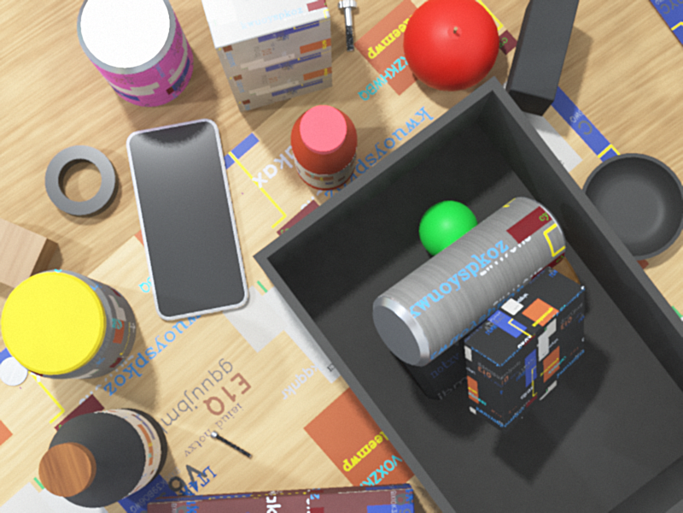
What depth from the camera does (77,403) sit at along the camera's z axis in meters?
1.029

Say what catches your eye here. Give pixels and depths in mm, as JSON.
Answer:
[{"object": "coin", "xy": [12, 372], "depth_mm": 1029}, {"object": "jar", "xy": [67, 326], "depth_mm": 901}]

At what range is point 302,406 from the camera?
40.52 inches

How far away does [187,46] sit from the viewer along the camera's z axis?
1007 millimetres

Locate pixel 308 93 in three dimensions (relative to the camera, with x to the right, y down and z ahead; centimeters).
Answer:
(-2.5, -12.2, 104.9)

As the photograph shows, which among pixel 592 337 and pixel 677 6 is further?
pixel 677 6

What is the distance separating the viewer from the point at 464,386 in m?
1.027

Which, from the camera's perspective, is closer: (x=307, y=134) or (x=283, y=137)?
(x=307, y=134)

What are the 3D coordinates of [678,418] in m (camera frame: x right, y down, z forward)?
(0.247, 0.119, 1.025)

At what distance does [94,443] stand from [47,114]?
30.8cm

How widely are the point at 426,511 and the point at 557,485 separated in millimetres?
97

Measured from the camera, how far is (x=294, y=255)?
1.027 m

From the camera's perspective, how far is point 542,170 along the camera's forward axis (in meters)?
0.954

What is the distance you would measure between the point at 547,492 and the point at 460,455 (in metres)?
0.069

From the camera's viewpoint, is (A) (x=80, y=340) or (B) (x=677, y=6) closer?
(A) (x=80, y=340)

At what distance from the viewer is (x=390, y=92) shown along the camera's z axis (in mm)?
1049

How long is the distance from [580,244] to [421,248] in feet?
0.383

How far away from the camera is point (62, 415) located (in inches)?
40.50
